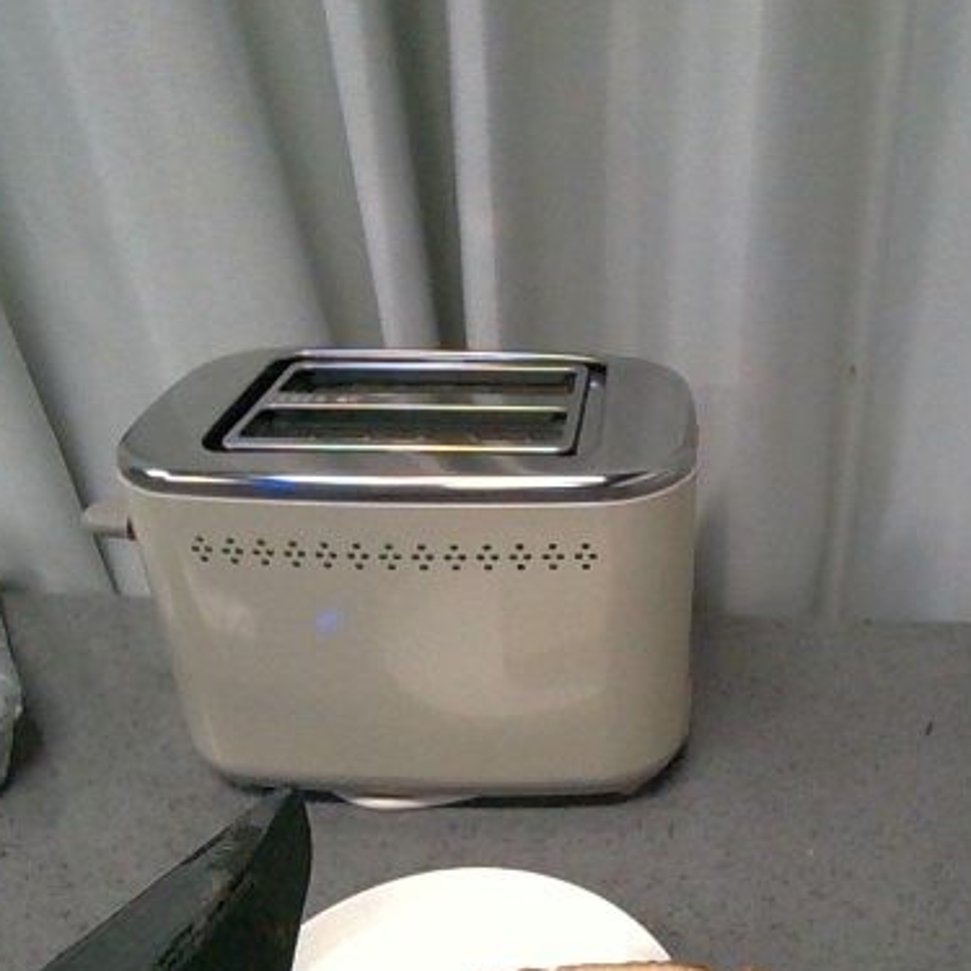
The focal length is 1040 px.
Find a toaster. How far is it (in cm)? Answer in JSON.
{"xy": [423, 558], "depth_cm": 42.7}
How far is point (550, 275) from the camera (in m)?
0.60
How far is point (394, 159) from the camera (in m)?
0.55
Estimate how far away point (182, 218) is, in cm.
54.7
